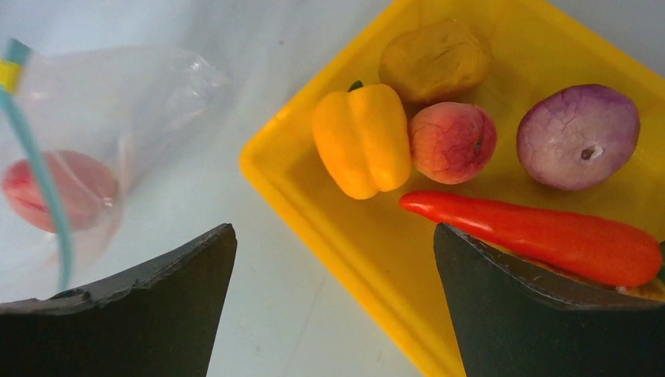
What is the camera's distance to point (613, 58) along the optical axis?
0.752ft

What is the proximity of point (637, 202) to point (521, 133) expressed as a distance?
0.361ft

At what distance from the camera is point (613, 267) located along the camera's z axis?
224 mm

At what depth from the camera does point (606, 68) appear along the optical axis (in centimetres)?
23.6

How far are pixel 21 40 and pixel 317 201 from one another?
1.394ft

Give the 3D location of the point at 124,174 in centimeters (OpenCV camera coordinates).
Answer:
(-21.7, -1.5, 35.3)

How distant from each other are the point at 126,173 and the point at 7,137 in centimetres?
17.0

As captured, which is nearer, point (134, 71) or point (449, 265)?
point (449, 265)

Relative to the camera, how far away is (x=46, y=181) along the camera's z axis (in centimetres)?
26.9

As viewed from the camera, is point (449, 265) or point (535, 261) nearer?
point (449, 265)

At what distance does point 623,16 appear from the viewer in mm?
288

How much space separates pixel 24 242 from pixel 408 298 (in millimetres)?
402

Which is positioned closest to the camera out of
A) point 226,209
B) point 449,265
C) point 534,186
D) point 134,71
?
point 449,265

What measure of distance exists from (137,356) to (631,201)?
1.089 ft

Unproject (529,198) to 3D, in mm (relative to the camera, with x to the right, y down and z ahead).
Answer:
(161, 8, 274)

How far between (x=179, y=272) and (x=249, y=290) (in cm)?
22.4

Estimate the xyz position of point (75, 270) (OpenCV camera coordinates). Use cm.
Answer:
(-26.2, 8.4, 34.5)

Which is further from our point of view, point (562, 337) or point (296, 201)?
point (296, 201)

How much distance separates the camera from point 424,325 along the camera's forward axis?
0.889 feet

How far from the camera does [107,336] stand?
66 millimetres

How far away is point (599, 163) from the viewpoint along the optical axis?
225mm

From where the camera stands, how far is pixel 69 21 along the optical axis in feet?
1.334

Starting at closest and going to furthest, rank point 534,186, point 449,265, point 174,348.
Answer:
point 174,348, point 449,265, point 534,186
